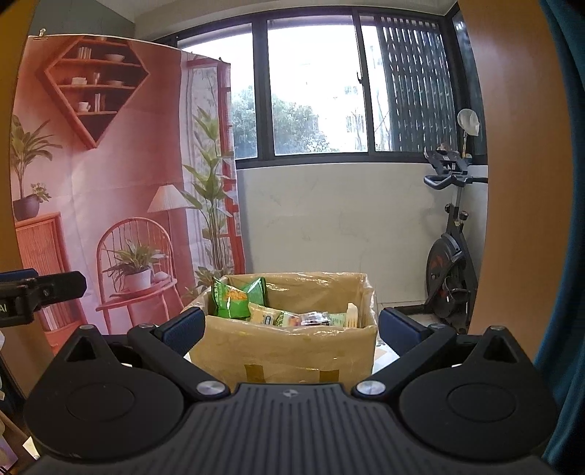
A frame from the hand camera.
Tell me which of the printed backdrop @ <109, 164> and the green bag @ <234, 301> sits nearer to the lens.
Should be the green bag.

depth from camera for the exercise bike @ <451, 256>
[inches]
Roughly 51 in from the viewpoint.

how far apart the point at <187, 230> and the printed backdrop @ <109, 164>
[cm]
About 53 cm, straight-line.

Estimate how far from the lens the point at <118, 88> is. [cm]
I'd estimate 92 cm.

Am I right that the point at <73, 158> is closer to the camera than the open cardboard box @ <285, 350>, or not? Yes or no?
no

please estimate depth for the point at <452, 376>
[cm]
The depth is 5 cm.

